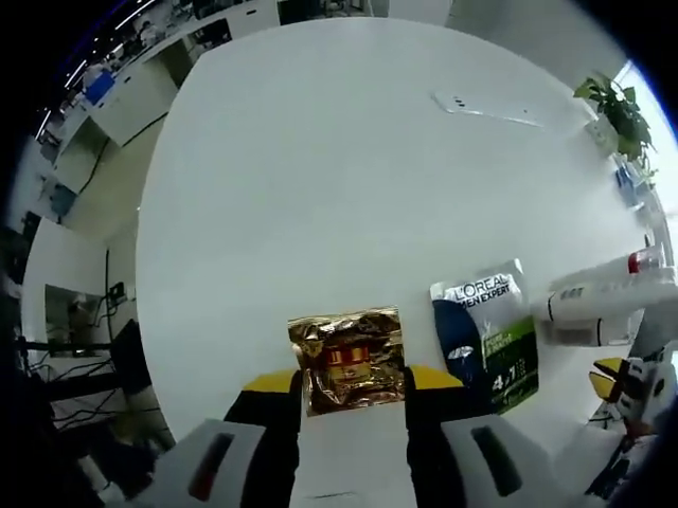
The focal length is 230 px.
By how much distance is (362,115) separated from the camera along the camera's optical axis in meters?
0.22

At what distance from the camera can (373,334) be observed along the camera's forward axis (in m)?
0.11

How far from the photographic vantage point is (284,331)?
0.17 meters

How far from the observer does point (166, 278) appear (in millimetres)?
177

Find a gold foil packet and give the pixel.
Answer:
(346, 358)

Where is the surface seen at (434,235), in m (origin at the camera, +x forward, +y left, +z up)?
(0.191, -0.078, 0.028)

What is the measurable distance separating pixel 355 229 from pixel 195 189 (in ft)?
0.61

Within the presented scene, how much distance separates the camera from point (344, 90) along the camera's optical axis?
0.23 meters

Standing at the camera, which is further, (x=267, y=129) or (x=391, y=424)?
(x=267, y=129)

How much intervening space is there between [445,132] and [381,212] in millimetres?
149

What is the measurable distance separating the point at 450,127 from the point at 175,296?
372 mm

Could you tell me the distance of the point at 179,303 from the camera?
17.2 centimetres

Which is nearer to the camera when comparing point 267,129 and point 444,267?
point 444,267

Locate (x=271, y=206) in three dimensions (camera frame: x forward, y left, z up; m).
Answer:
(0.194, 0.072, 0.056)

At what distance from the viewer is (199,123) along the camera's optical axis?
22.3cm

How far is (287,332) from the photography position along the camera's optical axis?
17.1 cm

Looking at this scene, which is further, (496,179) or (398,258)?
(496,179)

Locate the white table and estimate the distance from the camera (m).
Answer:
(339, 169), 0.204 m

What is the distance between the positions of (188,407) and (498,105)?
24.22 inches
